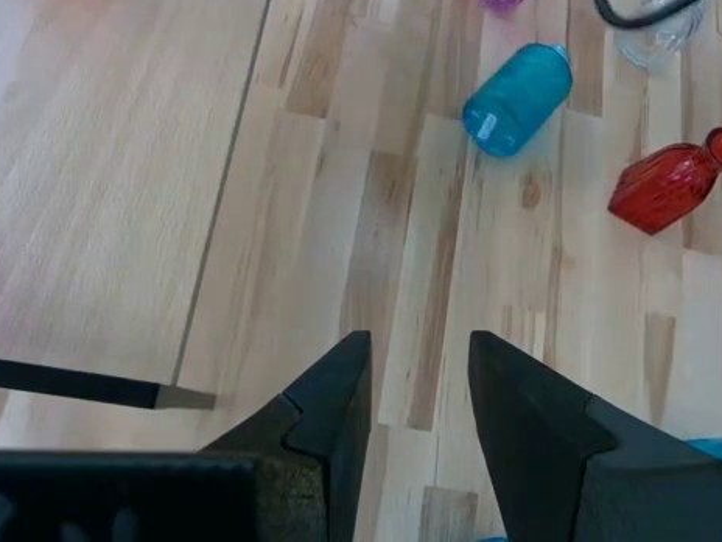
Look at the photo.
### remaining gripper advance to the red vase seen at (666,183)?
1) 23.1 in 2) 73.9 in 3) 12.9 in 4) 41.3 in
3

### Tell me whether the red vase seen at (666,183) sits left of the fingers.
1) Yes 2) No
2

